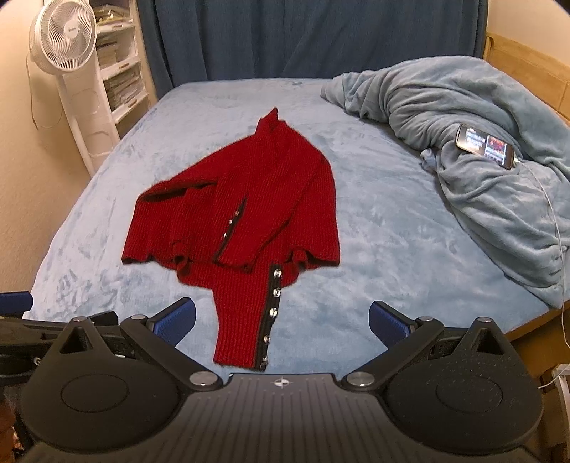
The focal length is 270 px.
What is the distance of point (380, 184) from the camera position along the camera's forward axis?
639mm

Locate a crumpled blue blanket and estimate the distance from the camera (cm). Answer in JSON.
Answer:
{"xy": [484, 196], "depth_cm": 46.9}

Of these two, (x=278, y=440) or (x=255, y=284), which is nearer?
(x=278, y=440)

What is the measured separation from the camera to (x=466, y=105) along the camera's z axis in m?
0.564

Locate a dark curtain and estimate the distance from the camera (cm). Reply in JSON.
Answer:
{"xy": [302, 36], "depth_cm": 115.5}

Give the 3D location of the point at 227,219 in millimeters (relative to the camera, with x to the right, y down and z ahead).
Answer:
(-108, -38, 506)

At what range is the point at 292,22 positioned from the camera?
3.635 ft

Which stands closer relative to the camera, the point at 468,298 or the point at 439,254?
the point at 468,298

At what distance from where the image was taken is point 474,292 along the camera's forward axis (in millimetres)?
419

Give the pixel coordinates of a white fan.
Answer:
[64,39]

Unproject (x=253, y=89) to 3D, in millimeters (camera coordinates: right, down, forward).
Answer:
(-152, -756, 1197)

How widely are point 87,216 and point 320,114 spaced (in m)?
0.886

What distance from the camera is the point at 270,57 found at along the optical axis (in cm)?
126.8

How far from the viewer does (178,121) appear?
940 mm

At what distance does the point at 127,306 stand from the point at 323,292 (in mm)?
330

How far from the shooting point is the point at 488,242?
467 millimetres

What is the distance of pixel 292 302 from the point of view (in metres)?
0.416

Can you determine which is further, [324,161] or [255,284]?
[324,161]

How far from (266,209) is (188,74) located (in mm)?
1291

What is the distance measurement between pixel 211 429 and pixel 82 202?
78.2 centimetres
